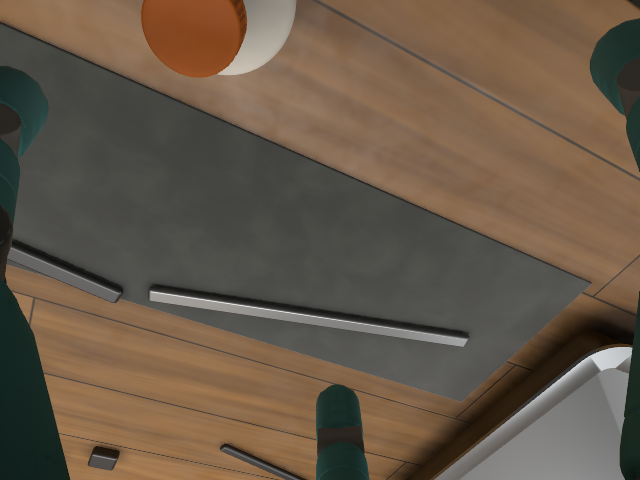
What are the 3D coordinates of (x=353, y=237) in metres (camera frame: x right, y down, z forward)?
(0.031, -0.002, 0.413)

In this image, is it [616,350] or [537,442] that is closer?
[616,350]

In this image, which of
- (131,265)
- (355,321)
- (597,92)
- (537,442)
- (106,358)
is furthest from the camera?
(537,442)

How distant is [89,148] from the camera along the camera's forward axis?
35.5cm

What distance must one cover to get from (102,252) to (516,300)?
411 mm

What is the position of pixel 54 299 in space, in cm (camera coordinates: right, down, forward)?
(-26.6, 6.0, 45.0)

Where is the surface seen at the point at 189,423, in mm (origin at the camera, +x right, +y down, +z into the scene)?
(-169, 238, 582)

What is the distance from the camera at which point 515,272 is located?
1.457ft

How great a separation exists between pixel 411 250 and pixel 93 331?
0.343 metres

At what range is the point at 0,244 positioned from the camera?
0.083 metres

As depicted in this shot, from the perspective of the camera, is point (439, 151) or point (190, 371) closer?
point (439, 151)

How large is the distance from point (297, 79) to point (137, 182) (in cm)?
15.8

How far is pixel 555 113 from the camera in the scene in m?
0.353

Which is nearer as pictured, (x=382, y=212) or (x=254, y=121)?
(x=254, y=121)

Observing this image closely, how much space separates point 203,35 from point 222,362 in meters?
0.428

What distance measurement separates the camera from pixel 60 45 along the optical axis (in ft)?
1.027

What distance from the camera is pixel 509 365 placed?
533 millimetres

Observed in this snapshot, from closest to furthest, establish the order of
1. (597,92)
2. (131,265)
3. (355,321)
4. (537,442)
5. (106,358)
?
(597,92)
(131,265)
(355,321)
(106,358)
(537,442)

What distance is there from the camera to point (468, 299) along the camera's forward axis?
46.4cm

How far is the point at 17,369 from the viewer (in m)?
0.068

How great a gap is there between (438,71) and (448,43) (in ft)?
0.065

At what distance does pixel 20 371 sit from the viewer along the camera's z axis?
0.225ft

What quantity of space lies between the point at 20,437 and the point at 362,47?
12.38 inches
